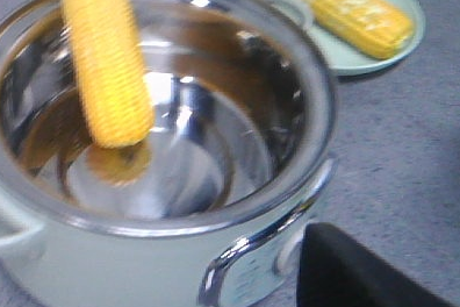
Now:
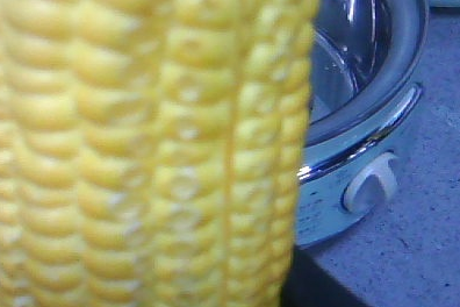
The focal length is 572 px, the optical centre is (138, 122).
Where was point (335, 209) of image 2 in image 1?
[268, 274]
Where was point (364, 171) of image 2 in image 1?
[293, 238]
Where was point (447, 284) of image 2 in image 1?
out of view
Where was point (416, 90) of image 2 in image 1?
[330, 161]
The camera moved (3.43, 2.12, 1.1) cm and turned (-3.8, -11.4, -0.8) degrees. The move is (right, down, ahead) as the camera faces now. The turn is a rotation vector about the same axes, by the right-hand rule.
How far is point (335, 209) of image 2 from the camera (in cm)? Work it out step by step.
Match in image 1: (268, 274)
Lens distortion: small
Corrected for the turn = (268, 274) rotated by (3.8, 11.4, 0.8) degrees = (390, 245)
Shift in x = 390 - 335 = 55 px
Pixels from centre = 390 - 138 = 252 px
Depth = (focal length · move right - pixels from centre · move ahead) / shift = (572 · 3.43 - 252 · 1.1) / 55 = (1961.96 - 277.2) / 55 = 1684.76 / 55 = 30.6 cm
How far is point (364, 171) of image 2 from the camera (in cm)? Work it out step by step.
Match in image 1: (293, 238)
Lens distortion: small
Corrected for the turn = (293, 238) rotated by (3.8, 11.4, 0.8) degrees = (420, 209)
Shift in x = 420 - 364 = 56 px
Pixels from centre = 420 - 138 = 282 px
Depth = (focal length · move right - pixels from centre · move ahead) / shift = (572 · 3.43 - 282 · 1.1) / 56 = (1961.96 - 310.2) / 56 = 1651.76 / 56 = 29.5 cm
